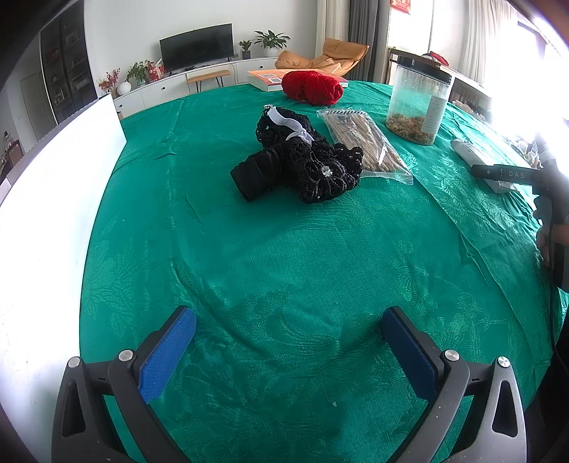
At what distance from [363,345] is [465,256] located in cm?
11.6

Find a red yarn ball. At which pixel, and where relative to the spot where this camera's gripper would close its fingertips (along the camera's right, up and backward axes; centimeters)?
[312, 87], offset (3.8, 28.5, -15.4)

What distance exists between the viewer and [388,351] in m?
0.098

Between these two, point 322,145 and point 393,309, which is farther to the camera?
point 322,145

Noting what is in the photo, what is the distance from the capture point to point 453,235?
14.6 cm

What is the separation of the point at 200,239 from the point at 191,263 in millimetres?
19

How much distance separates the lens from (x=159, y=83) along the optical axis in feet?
5.493

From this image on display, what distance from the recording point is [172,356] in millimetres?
78

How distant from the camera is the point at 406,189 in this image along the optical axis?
7.04 inches

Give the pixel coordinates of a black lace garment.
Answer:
(302, 160)

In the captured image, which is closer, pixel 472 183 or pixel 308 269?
pixel 308 269

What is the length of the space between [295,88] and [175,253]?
1.086 feet

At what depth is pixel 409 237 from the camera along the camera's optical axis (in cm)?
14.4

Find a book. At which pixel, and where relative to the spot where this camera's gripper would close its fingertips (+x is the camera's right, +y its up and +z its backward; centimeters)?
(270, 80), offset (-3.6, 37.3, -23.0)

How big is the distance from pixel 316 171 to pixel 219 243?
0.080 meters

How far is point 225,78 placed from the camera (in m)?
1.934

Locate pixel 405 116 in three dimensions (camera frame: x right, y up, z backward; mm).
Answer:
(159, 174, -229)

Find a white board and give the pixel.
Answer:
(53, 178)

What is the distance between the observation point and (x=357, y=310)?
0.113 metres

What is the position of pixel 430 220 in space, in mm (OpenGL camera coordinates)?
(119, 20, -155)

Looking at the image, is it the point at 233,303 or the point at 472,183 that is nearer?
the point at 233,303

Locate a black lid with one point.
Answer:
[423,69]
